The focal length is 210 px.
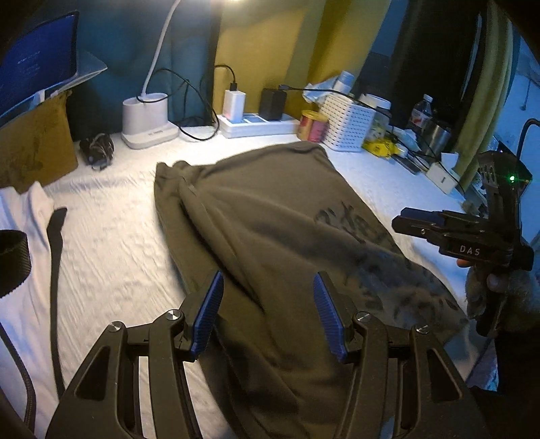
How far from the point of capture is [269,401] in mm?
95

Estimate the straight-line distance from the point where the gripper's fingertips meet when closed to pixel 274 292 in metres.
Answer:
0.028

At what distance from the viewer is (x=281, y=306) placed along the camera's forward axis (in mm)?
145

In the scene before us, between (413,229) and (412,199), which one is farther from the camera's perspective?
(412,199)

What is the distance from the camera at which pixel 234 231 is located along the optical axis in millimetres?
182

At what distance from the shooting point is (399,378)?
53 mm

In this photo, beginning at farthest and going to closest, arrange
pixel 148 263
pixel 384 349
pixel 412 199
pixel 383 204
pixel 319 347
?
pixel 412 199 > pixel 383 204 > pixel 148 263 > pixel 319 347 > pixel 384 349

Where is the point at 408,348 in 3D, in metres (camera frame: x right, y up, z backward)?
(0.056, -0.050, -0.058)

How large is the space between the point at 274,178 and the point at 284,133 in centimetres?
22.1

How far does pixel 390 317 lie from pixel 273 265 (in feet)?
0.406

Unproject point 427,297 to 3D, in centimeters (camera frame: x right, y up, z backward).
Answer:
(17.5, -8.1, -16.8)

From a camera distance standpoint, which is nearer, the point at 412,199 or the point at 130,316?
the point at 130,316

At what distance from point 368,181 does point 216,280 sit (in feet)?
1.139

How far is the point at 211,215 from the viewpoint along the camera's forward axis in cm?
19.0

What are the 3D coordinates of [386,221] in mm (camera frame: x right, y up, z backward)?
(180, 3, -281)

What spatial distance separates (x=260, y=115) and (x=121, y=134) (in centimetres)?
29.1

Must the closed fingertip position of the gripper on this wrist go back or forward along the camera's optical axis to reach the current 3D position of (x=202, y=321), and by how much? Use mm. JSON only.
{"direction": "back", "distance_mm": 53}

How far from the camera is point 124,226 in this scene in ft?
0.593

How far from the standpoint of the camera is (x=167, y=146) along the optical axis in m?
0.304

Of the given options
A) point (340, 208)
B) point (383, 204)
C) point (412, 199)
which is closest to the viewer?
point (340, 208)

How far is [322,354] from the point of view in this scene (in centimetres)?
12.3

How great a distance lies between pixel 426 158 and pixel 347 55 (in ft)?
1.381

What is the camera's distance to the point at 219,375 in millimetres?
111

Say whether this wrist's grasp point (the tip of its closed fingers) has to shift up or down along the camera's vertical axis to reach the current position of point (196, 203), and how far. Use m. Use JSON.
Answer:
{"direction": "up", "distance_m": 0.055}

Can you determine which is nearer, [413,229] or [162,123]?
[413,229]

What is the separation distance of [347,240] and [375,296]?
0.061 meters

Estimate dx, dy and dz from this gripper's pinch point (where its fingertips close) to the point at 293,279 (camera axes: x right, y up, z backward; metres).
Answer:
(0.020, -0.011, -0.033)
